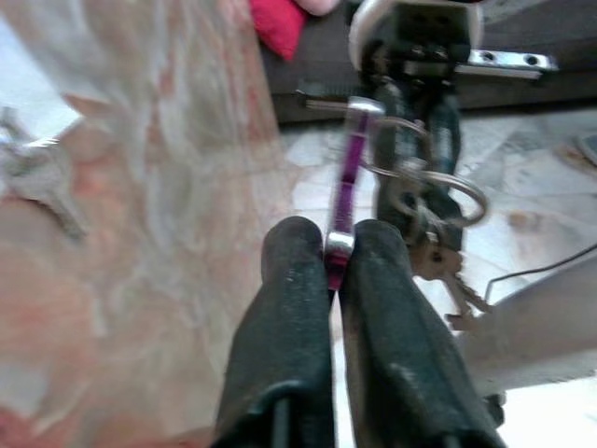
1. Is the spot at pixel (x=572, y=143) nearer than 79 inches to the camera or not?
Yes.
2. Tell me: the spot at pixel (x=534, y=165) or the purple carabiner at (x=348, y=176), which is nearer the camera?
purple carabiner at (x=348, y=176)
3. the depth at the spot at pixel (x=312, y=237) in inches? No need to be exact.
4
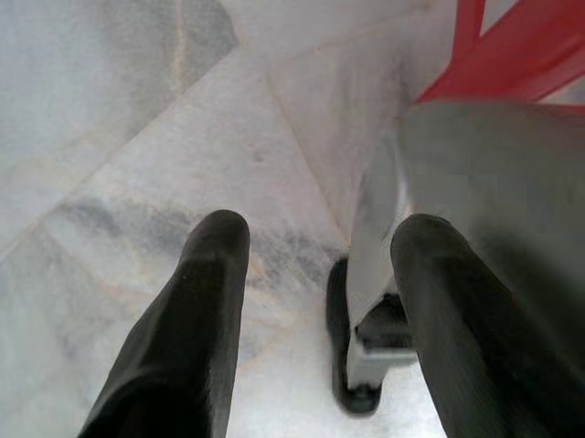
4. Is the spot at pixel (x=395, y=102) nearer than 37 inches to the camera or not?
Yes.
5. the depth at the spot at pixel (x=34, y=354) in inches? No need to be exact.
20
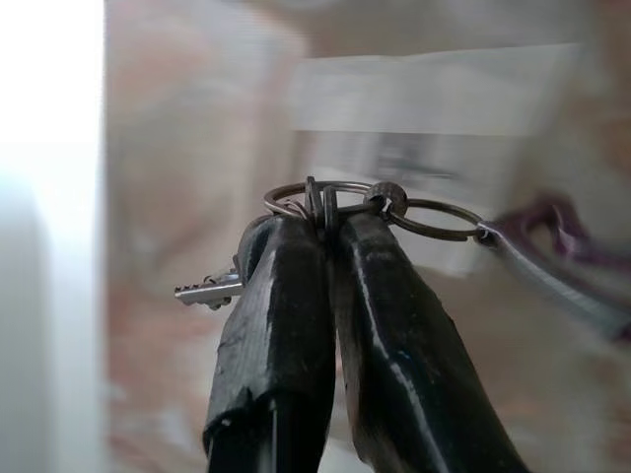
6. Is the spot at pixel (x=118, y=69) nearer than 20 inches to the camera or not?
Yes.
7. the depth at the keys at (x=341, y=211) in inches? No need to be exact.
4
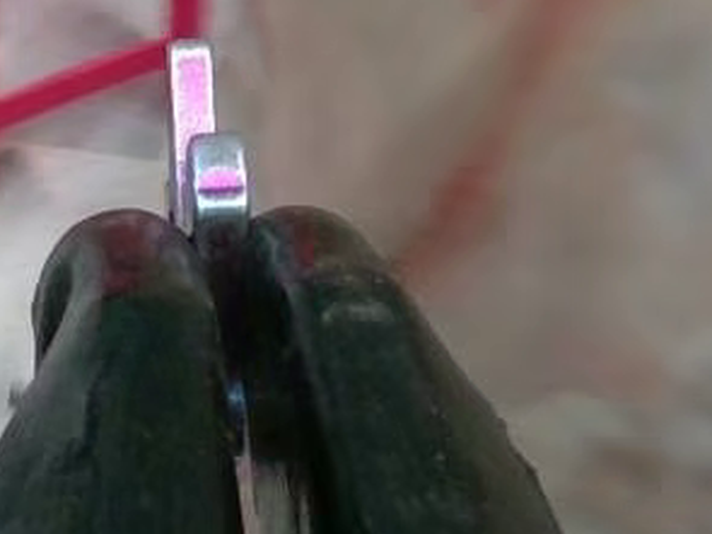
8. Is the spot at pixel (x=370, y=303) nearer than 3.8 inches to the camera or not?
Yes.
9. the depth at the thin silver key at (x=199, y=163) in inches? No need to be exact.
4
